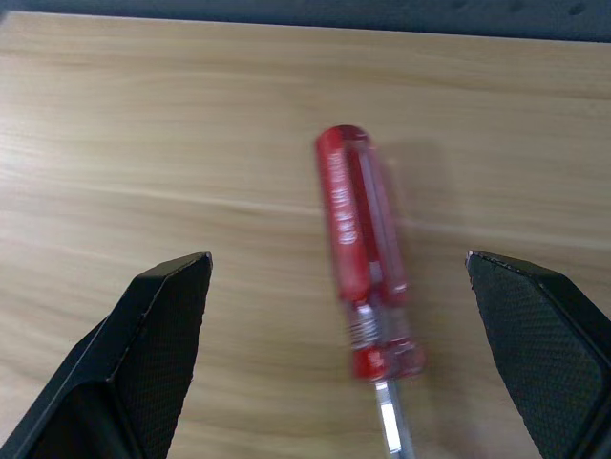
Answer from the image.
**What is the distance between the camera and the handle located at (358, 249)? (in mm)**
134 millimeters

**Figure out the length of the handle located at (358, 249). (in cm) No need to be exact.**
10 centimeters

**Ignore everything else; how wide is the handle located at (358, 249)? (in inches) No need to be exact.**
1 inch

